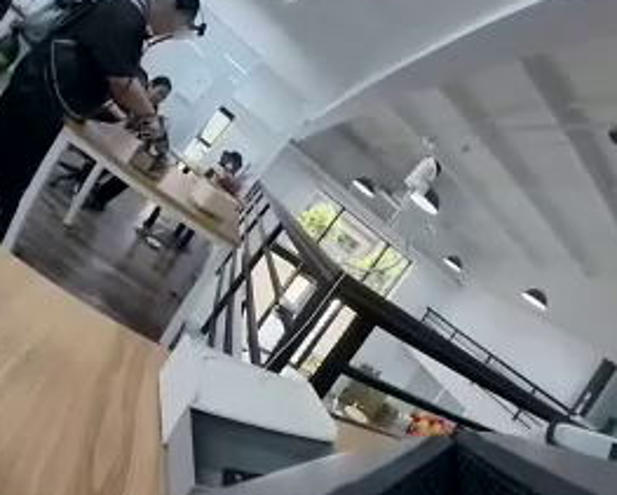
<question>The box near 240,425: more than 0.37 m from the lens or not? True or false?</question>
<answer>True</answer>
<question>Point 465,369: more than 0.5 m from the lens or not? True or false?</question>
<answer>True</answer>
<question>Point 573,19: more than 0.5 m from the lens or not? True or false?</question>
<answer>True</answer>
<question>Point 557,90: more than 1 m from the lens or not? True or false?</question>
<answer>True</answer>
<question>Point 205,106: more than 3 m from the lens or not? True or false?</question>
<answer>True</answer>
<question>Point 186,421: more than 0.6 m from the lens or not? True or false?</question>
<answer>False</answer>
